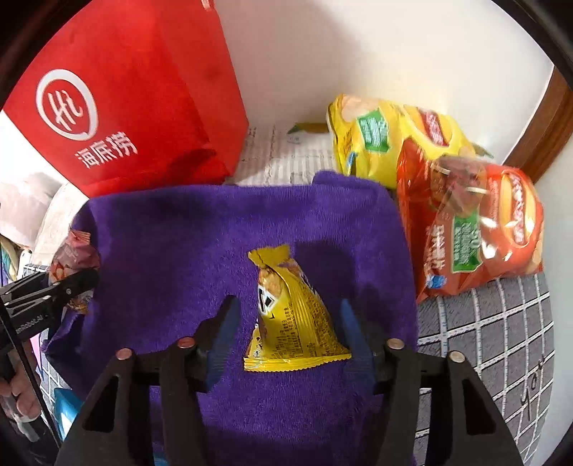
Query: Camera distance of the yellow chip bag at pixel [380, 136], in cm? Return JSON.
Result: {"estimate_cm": 15.7}
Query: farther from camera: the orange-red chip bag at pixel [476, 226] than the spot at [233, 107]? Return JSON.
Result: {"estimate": false}
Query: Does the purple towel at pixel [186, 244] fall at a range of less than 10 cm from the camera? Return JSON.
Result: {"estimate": false}
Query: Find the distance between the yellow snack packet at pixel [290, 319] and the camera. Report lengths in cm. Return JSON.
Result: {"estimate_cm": 10.2}
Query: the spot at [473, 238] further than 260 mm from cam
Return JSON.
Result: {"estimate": false}
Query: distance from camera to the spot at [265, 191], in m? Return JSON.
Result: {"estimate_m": 0.158}
